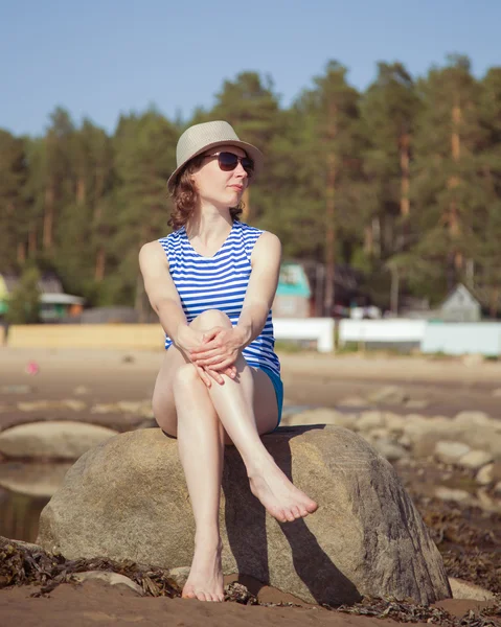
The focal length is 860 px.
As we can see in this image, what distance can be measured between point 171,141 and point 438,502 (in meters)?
41.1

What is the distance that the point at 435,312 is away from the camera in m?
41.9

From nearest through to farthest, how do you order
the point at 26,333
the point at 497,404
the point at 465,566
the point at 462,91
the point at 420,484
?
1. the point at 465,566
2. the point at 420,484
3. the point at 497,404
4. the point at 26,333
5. the point at 462,91

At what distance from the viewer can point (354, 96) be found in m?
42.5

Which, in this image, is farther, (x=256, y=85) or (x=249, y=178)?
(x=256, y=85)

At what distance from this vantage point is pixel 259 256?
11.8ft

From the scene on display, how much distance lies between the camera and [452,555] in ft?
16.6

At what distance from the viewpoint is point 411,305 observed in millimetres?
46812

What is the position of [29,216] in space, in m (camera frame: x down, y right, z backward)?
(-6.54, -14.92, -58.31)

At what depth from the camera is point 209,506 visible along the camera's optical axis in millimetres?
3117

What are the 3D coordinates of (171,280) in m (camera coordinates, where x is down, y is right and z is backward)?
(-0.14, -0.34, -3.68)

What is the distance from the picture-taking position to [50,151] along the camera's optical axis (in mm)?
62031

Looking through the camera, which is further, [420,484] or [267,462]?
[420,484]

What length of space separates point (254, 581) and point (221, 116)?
128 ft

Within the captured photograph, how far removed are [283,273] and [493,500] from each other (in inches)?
1444

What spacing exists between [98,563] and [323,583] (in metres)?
0.91

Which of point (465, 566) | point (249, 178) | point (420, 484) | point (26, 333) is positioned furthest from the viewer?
point (26, 333)

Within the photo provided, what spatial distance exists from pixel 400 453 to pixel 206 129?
5671mm

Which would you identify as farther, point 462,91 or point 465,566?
point 462,91

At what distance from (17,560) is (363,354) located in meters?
24.0

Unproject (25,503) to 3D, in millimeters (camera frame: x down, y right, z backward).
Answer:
(1346, -1594, -6117)

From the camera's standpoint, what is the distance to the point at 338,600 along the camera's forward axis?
3492 millimetres

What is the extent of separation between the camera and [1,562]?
3184 mm
